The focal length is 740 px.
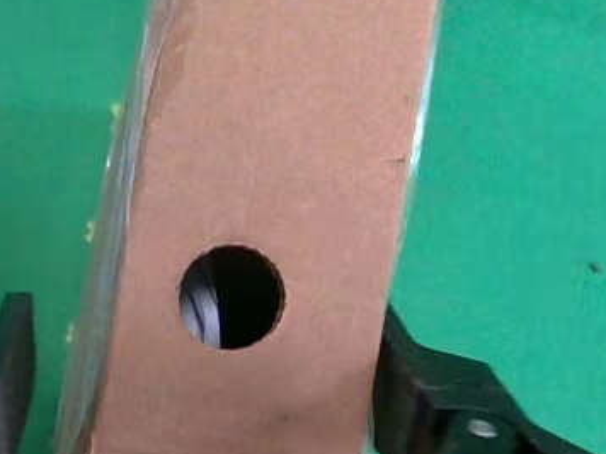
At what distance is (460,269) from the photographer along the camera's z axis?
41.2cm

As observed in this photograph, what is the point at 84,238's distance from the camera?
36.5 centimetres

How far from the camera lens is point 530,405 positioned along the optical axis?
0.416 m

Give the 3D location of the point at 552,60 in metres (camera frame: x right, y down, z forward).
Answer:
(0.126, -0.086, 0.433)

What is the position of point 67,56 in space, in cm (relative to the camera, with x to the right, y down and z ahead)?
(-12.0, -8.7, 37.0)

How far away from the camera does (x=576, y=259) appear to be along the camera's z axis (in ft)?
1.403

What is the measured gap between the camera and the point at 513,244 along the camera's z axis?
16.53 inches

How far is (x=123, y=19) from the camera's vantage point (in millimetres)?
377

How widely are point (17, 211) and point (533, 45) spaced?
28.3cm

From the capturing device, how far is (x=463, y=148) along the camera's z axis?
1.368ft

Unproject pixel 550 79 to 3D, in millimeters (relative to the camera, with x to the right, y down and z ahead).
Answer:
(126, -76, 432)

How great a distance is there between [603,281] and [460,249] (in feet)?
0.263

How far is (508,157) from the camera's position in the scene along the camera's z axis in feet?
1.387

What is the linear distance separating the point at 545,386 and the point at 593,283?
0.061m

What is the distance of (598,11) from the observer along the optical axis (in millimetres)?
441
